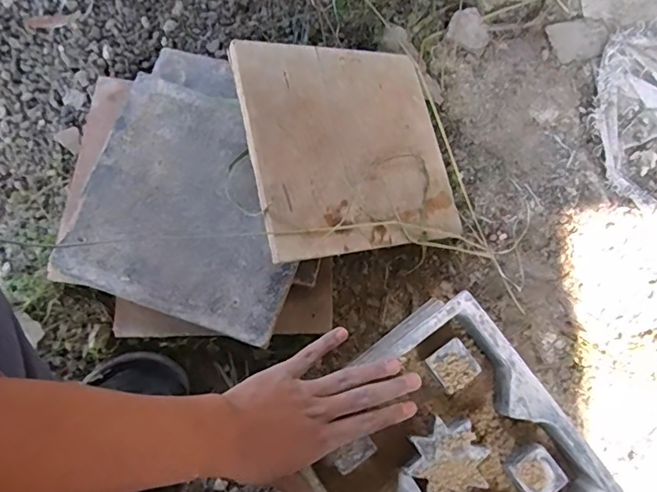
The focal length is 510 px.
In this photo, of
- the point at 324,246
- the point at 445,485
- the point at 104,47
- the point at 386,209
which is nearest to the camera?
the point at 445,485

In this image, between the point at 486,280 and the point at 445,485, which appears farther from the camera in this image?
the point at 486,280

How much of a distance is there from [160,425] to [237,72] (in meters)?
0.36

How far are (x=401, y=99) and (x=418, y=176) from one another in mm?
99

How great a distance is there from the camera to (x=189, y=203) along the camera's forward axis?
0.56m

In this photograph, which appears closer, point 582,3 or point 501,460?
point 501,460

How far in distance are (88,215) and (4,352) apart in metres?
0.27

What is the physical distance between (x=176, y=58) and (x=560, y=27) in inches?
19.99

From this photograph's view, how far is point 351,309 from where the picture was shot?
61.6 cm

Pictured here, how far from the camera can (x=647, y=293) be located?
62.9 cm

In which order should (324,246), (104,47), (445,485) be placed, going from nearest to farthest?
(445,485)
(324,246)
(104,47)

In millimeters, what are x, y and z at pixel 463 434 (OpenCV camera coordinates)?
(123, 171, 464)

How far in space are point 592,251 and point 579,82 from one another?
9.08 inches

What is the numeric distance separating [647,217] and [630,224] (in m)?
0.02

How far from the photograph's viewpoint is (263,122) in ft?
1.75

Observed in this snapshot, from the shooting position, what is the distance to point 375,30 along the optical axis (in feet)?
2.23

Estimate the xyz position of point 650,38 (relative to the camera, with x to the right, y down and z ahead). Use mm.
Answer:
(431, -278, 684)

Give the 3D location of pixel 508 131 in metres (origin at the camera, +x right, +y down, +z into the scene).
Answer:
(0.235, -0.150, 0.668)

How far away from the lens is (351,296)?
0.62 metres

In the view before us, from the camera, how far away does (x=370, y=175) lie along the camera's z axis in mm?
580

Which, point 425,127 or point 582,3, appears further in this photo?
point 582,3

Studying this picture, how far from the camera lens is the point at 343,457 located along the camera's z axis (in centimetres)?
45.7

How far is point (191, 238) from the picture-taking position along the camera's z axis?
1.822ft
